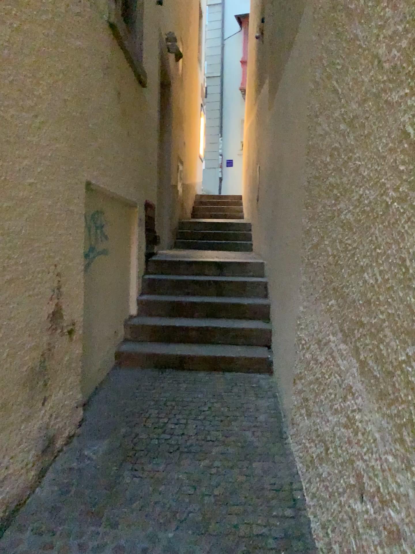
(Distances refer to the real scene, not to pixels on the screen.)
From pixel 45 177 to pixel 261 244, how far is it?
10.1ft

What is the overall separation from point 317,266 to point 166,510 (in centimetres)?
127

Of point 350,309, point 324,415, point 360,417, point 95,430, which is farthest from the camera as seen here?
point 95,430

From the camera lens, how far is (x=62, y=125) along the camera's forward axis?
7.83ft

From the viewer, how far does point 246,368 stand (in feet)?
12.9

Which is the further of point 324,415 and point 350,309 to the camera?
point 324,415

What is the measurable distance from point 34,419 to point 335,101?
1.96 m

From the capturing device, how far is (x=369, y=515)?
3.84 feet

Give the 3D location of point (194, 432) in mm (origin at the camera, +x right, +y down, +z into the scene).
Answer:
(-73, 969, 2750)

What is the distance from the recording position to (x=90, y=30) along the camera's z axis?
281 centimetres

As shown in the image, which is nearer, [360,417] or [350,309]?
[360,417]

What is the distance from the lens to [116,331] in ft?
13.6

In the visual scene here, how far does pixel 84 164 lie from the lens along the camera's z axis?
2832 mm

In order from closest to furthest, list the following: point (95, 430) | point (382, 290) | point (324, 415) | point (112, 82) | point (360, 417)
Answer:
point (382, 290), point (360, 417), point (324, 415), point (95, 430), point (112, 82)

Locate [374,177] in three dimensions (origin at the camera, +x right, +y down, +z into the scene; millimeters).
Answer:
(467, -261, 1281)

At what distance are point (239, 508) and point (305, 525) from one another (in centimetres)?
29

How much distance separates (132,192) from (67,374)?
2105mm

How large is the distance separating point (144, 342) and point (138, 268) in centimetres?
92

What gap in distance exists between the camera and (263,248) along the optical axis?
4.69 m

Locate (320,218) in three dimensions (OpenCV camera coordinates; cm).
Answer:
(50, -23, 202)

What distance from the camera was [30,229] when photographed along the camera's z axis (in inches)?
81.1

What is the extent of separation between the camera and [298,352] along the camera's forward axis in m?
2.43

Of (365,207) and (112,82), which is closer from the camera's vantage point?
(365,207)
